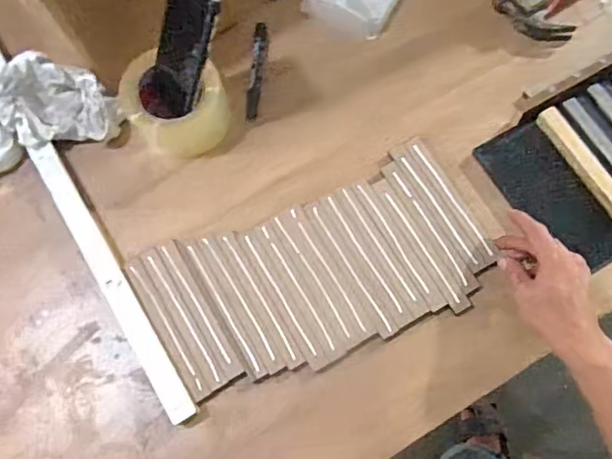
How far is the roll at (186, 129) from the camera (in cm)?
62.4
